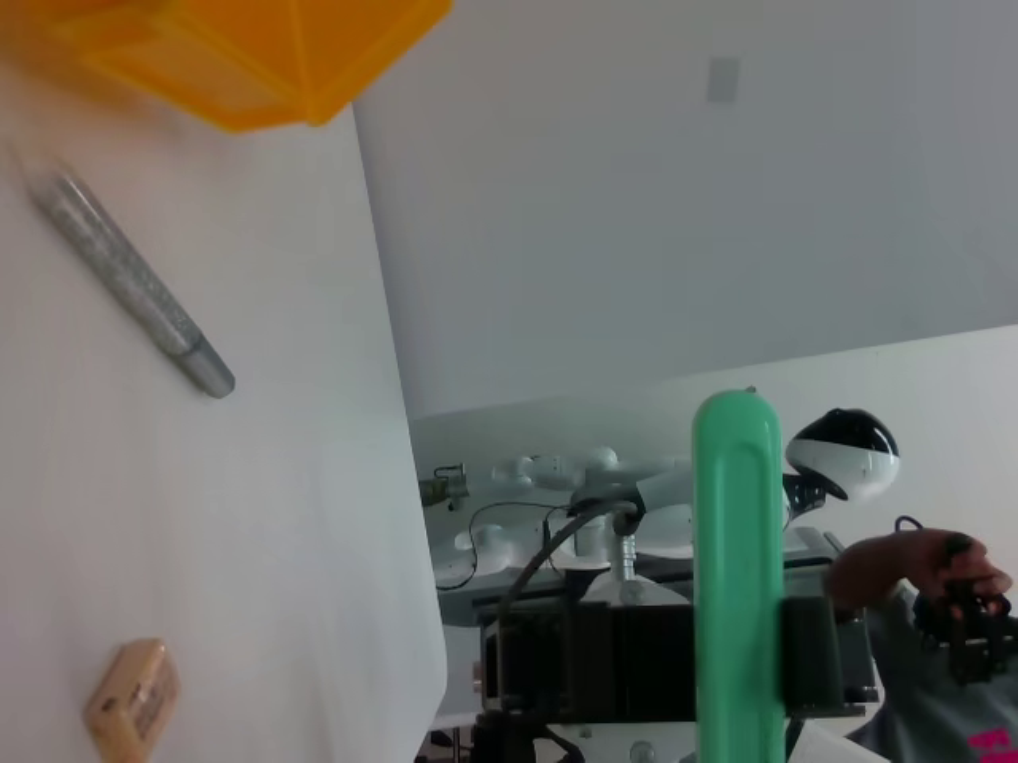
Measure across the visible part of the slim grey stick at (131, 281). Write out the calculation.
True size ≈ 1.6 cm
Opposite edges: (114, 296), (151, 265)
Apparent size = √((151 − 114)² + (296 − 265)²) = 48 px
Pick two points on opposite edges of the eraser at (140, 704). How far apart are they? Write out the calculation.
True size ≈ 2.4 cm
Opposite edges: (99, 685), (169, 719)
Apparent size = √((169 − 99)² + (719 − 685)²) = 78 px
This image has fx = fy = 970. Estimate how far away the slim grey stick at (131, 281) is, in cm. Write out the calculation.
Depth = focal length × true size / apparent size = 970 × 1.6 / 48 = 32.3 cm
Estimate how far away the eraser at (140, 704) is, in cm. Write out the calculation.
Depth = focal length × true size / apparent size = 970 × 2.4 / 78 = 29.8 cm
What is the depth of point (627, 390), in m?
2.497
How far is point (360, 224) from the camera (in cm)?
66.4
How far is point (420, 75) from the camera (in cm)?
70.3
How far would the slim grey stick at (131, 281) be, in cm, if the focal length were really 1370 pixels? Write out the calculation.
Depth = focal length × true size / apparent size = 1370 × 1.6 / 48 = 45.7 cm
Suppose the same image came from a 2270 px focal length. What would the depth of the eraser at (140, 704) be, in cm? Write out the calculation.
Depth = focal length × true size / apparent size = 2270 × 2.4 / 78 = 69.8 cm
